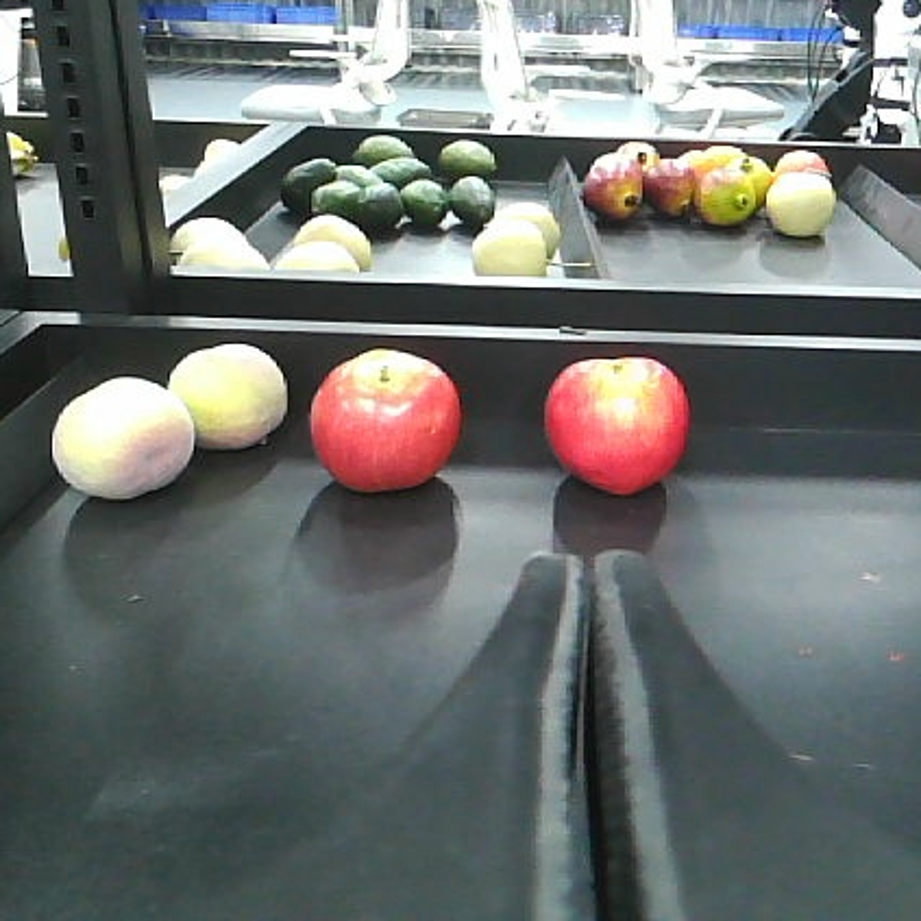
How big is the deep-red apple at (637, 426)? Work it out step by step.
Real size ≈ 9.7 cm
Endpoints: (545, 426), (689, 426)
Apparent size = 689 - 545 = 144 px
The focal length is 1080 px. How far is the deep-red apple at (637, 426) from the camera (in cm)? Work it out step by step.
Distance from the camera = focal length × real size / apparent size = 1080 × 9.7 / 144 = 72.8 cm
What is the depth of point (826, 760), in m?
0.502
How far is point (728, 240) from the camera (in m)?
1.322
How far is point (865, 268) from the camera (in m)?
1.232
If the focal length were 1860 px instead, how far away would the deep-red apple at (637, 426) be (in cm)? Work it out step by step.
Distance from the camera = focal length × real size / apparent size = 1860 × 9.7 / 144 = 125.3 cm
